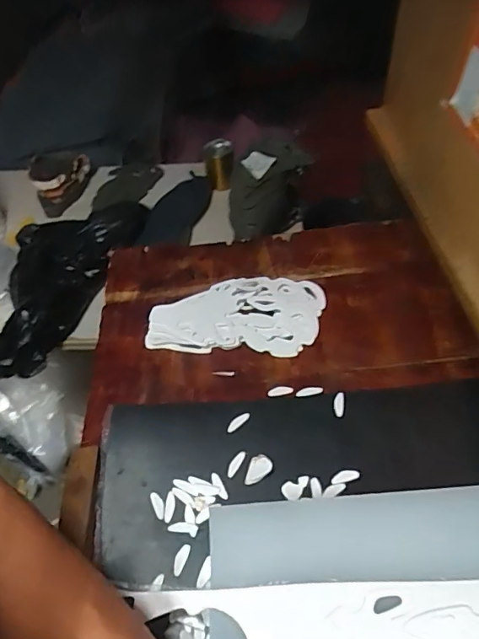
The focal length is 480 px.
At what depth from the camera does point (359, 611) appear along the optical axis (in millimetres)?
410

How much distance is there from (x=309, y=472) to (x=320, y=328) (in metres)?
0.204

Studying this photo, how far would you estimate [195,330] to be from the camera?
2.164 feet

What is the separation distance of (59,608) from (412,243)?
634 mm

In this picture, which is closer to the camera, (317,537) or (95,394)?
(317,537)

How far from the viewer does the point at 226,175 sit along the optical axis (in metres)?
1.088

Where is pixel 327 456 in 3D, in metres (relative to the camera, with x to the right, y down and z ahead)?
(0.097, 0.151, 0.531)

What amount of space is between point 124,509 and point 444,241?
1.598 feet

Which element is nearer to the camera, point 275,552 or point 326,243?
point 275,552

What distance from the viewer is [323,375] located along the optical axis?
0.607 m

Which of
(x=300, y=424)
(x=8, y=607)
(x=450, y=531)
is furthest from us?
(x=300, y=424)

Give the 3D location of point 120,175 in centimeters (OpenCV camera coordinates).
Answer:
(-30.2, -36.4, 122.5)

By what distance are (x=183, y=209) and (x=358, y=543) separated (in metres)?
0.827

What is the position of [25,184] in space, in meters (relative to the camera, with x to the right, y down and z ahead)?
(-0.495, -0.313, 1.118)

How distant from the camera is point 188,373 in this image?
2.082 ft

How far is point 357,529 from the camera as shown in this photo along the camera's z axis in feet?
1.510

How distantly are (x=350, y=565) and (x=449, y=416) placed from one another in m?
0.200

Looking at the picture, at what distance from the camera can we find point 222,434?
0.562m

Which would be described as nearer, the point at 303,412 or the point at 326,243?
the point at 303,412

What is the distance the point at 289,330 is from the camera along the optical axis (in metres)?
0.650

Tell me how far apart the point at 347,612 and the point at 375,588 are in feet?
0.107

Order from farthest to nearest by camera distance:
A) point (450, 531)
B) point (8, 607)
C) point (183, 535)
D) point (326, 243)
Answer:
point (326, 243), point (183, 535), point (450, 531), point (8, 607)

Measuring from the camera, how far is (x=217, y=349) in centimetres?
65.0
